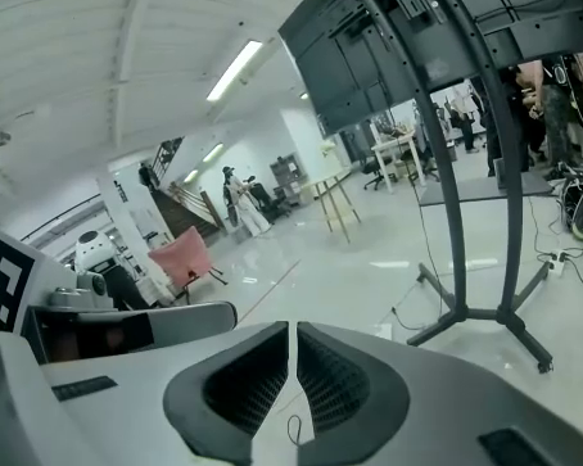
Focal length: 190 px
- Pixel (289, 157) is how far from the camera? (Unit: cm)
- Depth: 445.9 cm.
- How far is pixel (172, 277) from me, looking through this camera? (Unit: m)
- 2.112 m, roughly.
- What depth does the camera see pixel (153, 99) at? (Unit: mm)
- Roughly 2138 mm from the viewpoint.
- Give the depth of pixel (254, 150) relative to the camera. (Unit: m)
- It's roughly 4.722 m from the lens.
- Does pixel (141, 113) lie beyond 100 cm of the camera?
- yes
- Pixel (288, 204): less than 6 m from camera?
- yes
